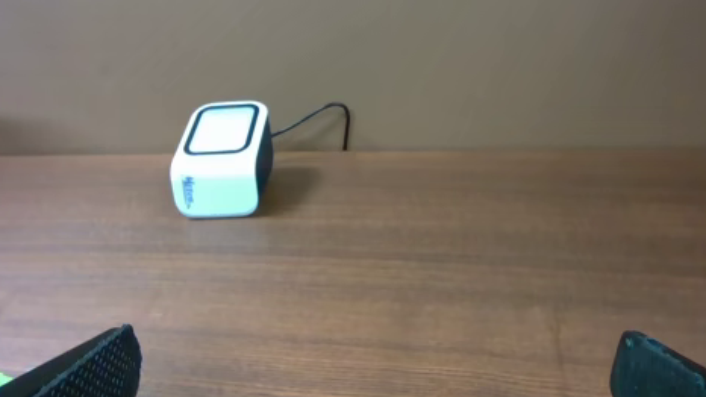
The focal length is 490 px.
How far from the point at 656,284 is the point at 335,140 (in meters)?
0.397

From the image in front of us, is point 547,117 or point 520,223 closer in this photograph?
point 520,223

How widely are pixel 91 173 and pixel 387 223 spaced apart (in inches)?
16.25

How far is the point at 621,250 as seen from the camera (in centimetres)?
40.3

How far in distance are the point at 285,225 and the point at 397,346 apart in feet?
0.640

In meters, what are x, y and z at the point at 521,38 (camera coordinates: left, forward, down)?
(-0.190, 0.534, -0.180)

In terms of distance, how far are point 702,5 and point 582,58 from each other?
12.6cm

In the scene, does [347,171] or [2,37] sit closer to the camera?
[347,171]

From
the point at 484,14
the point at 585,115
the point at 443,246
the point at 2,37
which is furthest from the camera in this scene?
the point at 2,37

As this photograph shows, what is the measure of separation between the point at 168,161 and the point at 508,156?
1.431ft

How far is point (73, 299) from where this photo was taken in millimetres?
422

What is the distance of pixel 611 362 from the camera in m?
0.308

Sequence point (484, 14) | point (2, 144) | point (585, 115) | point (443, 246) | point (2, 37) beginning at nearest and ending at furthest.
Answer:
point (443, 246), point (484, 14), point (585, 115), point (2, 37), point (2, 144)

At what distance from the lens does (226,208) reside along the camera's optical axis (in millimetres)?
508

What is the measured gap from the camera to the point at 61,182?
634 millimetres

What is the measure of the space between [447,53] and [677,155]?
0.942 feet

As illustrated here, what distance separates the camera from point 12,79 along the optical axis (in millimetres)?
678

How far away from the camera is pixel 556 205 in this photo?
47.4 cm

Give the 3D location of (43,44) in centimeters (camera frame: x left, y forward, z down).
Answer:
(40.2, 64.4, -20.1)

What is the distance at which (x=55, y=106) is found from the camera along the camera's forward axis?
2.256ft

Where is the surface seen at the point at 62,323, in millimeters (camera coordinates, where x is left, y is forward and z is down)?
(225, 396, 97)

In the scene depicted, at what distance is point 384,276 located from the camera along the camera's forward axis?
0.405 metres
